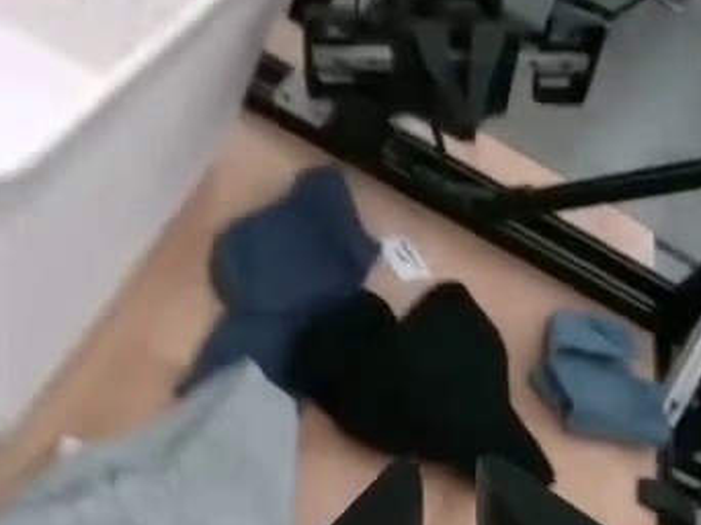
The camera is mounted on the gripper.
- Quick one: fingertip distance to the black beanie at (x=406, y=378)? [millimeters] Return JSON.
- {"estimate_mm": 346}
